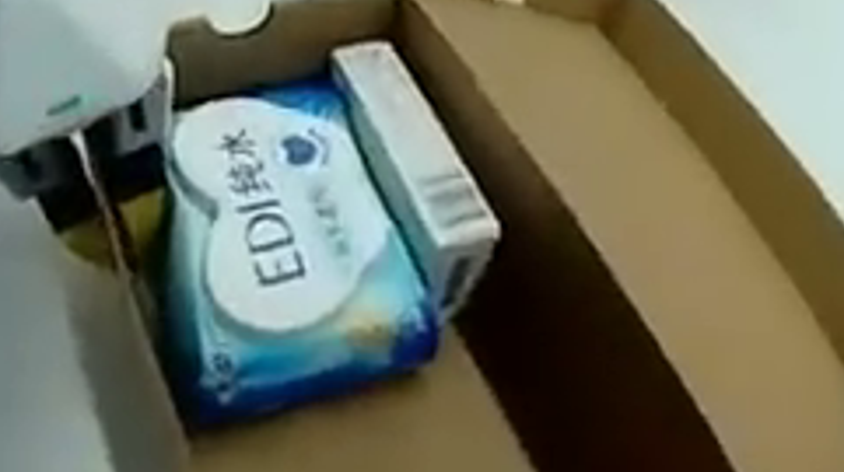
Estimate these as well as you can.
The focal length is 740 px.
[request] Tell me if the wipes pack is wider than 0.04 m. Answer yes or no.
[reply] yes
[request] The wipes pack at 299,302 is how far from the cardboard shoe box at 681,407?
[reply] 0.137 m
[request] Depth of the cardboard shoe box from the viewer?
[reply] 0.230 m
